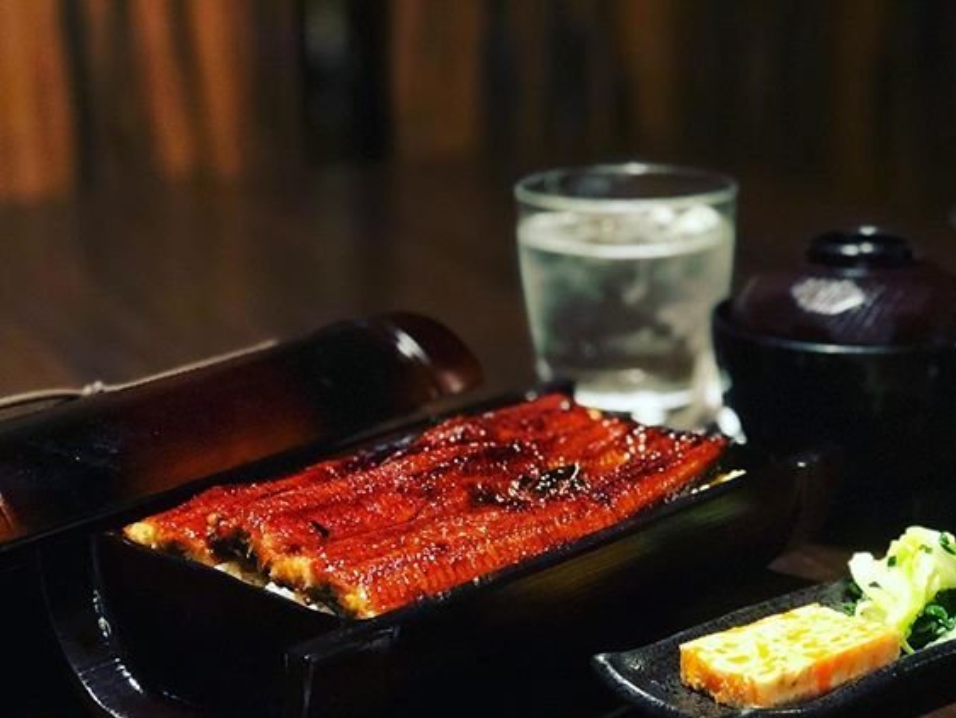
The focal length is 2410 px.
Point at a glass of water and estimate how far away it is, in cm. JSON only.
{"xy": [630, 283], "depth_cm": 82.6}
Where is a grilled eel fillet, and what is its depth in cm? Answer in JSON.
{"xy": [436, 502], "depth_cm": 64.8}
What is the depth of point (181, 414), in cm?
67.6
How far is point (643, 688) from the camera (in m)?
0.606
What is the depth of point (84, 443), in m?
0.650
